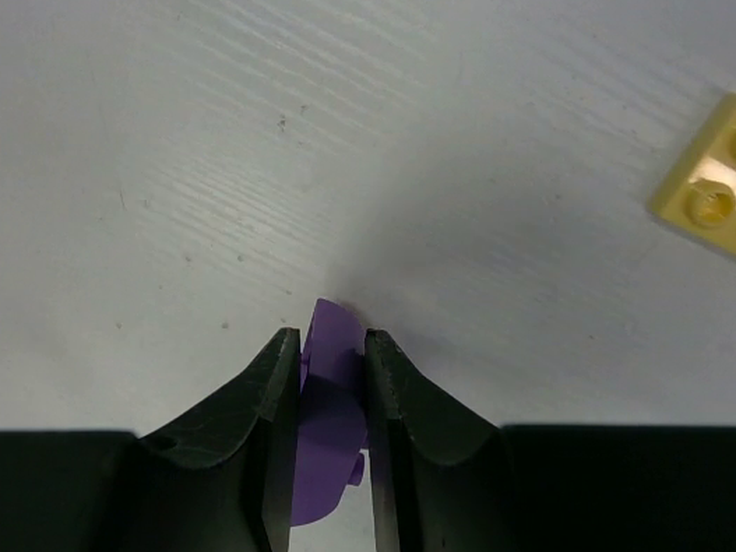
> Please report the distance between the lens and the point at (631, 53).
about 0.132 m
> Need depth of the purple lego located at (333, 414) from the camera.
about 0.135 m
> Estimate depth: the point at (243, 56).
about 0.145 m
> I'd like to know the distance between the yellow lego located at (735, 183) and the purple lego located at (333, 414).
about 0.109 m
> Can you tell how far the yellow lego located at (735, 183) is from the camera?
about 0.132 m
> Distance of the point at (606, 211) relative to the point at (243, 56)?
about 0.104 m
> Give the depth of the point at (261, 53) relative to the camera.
about 0.144 m
